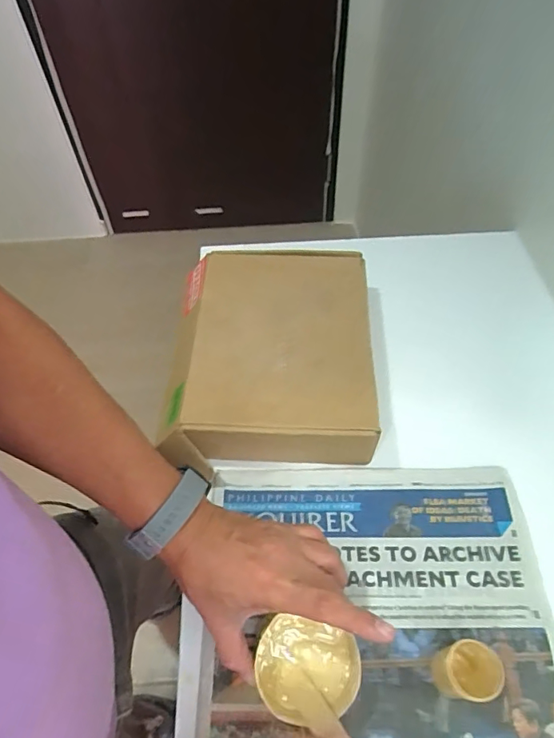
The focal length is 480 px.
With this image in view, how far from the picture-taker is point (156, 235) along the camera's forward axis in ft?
6.11

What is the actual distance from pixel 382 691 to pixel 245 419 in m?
0.26

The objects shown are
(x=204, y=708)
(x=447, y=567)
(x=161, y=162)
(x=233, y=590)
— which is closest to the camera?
(x=233, y=590)

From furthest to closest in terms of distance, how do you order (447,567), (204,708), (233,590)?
1. (447,567)
2. (204,708)
3. (233,590)

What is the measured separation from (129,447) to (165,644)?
95.5cm

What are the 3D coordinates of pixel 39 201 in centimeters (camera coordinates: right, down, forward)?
(-85.7, -60.6, 173.6)

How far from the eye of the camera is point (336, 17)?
3.511 feet

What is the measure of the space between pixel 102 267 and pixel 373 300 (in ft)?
4.83

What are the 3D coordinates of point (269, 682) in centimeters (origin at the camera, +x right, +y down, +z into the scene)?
(-0.6, 25.9, 40.1)

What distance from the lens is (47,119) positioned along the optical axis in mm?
1576

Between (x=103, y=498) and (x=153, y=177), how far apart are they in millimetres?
1636

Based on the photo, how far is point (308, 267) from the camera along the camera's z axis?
595mm

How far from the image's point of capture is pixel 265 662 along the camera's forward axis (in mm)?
412

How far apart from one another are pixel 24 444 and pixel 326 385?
0.949ft

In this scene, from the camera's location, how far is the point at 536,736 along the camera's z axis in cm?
38.5

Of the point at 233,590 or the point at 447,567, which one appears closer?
the point at 233,590

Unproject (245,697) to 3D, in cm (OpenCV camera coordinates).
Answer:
(-2.7, 27.8, 41.0)

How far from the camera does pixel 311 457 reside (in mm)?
523

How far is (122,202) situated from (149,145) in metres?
0.24

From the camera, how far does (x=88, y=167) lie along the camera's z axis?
172.0 cm

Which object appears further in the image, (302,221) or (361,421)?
(302,221)

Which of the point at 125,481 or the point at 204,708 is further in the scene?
the point at 204,708

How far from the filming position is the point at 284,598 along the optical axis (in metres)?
0.36
